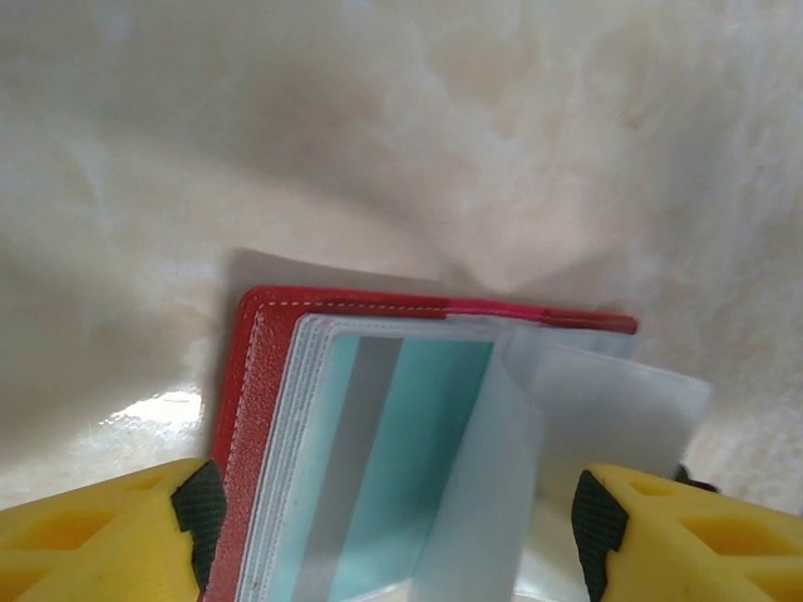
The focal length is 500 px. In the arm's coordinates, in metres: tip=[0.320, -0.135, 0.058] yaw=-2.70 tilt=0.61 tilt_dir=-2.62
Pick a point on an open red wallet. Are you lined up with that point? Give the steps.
Open red wallet: pixel (252, 364)
Where the gripper would land, going straight down: (322, 406)
Gap right in the picture ≈ -0.014 m
Gap up in the picture ≈ 0.013 m
Picture right, in the arm's axes = (cos(yaw), sin(yaw)) = (cos(-2.70), sin(-2.70)) = (-0.904, -0.427)
Picture up, in the arm's axes = (-sin(yaw), cos(yaw)) = (0.427, -0.904)
Move = gap right * picture right + gap up * picture up = -0.014 * (-0.904, -0.427) + 0.013 * (0.427, -0.904) = (0.018, -0.006) m
Goal = tip + move = (0.320, -0.135) + (0.018, -0.006) = (0.338, -0.141) m
Distance to move = sqrt(0.018^2 + (-0.006)^2) = 0.019 m
Lined up (within 0.02 m)? 0.019 < 0.02, so yes
